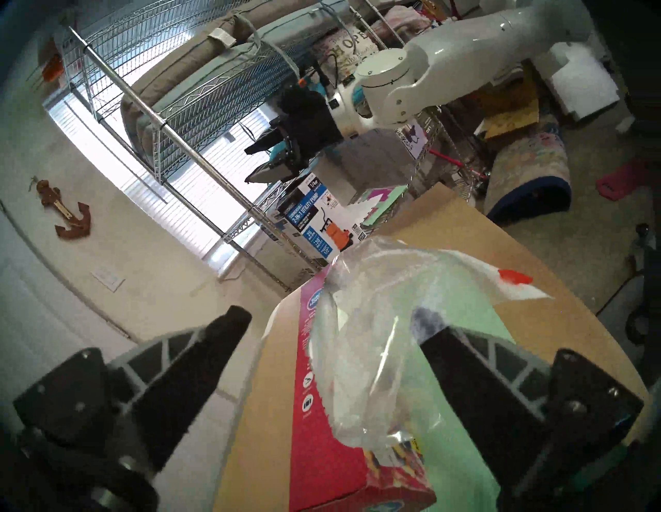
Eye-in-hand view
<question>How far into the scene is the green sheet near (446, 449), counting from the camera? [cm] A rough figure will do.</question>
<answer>17</answer>
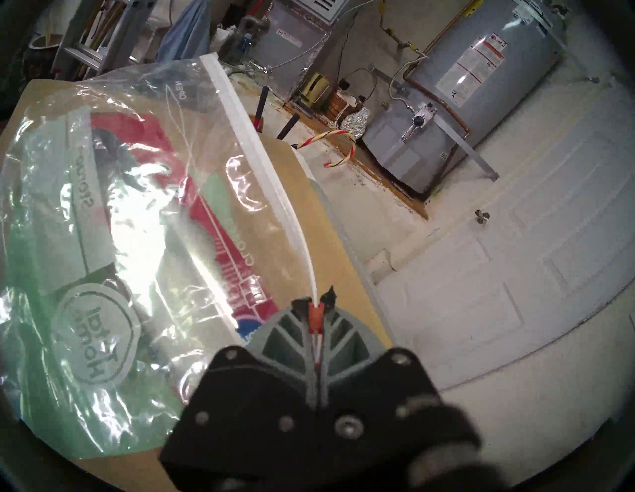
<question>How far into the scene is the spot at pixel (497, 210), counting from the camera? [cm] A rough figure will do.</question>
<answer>118</answer>
